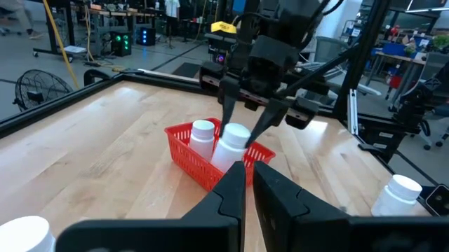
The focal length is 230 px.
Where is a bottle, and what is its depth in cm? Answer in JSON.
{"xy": [229, 149], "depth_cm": 30.6}
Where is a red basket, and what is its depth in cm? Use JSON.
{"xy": [198, 168], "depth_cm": 33.3}
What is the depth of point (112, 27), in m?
3.768
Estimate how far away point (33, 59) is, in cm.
316.5
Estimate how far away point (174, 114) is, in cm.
56.1
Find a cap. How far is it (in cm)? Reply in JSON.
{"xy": [404, 186], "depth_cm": 30.8}
